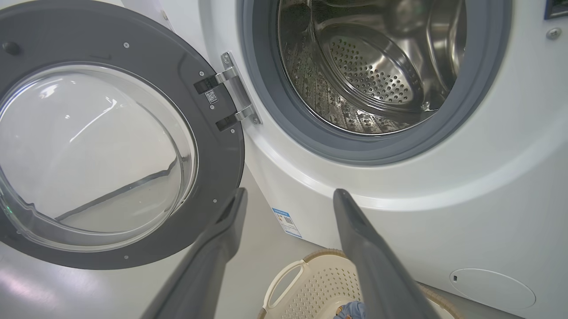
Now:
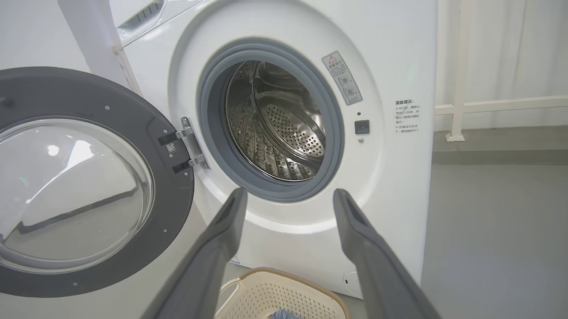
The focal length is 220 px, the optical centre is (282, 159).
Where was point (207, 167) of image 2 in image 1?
[258, 122]
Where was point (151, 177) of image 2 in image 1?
[190, 135]
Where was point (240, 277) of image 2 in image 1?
[304, 259]
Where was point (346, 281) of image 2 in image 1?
[455, 277]
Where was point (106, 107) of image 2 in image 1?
[125, 44]
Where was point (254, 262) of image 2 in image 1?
[319, 237]
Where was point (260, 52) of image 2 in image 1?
out of view
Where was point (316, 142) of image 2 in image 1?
[400, 84]
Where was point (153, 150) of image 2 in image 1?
[189, 101]
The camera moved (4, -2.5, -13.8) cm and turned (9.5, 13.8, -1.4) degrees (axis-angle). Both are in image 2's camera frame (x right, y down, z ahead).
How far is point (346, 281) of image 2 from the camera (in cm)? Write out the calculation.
Match in image 1: (455, 277)
Lens distortion: too large to triangulate
Depth ≈ 50.0 cm
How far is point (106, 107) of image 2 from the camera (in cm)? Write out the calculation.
Match in image 1: (125, 44)
Lens distortion: small
With the camera's turn undone = (125, 44) rotated by (-9.5, -13.8, 1.4) degrees = (49, 62)
Parallax in x = 49 − 106 = -57 px
Pixels from centre = 49 − 282 = -233 px
Depth = (focal length × move right − pixels from centre × move ahead) ÷ parallax = (220 × 4 − (-233) × (-13.8)) ÷ (-57) = (880 − 3215.4) ÷ (-57) = -2335.4 ÷ (-57) = 41.0 cm
